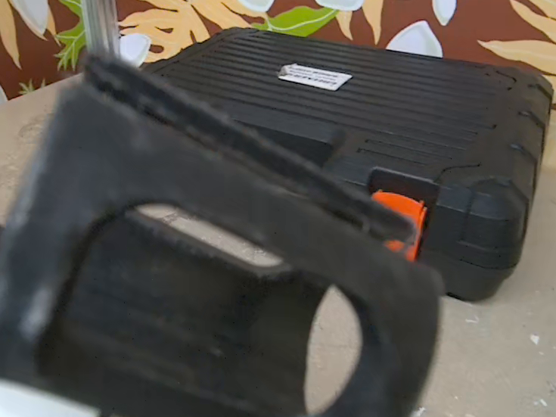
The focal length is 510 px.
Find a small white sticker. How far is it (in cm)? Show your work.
Location: (315, 77)
Opposite edges: (279, 70), (344, 83)
Size in the image = √((344 − 279)² + (83 − 70)²) = 66 px
True size ≈ 6.4 cm
Distance = focal length × true size / size in the image = 510 × 6.4 / 66 = 49.5 cm
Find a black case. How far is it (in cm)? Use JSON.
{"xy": [402, 139], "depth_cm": 37.0}
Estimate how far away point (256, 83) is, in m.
0.470
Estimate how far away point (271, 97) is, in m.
0.443
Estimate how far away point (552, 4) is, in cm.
47.0
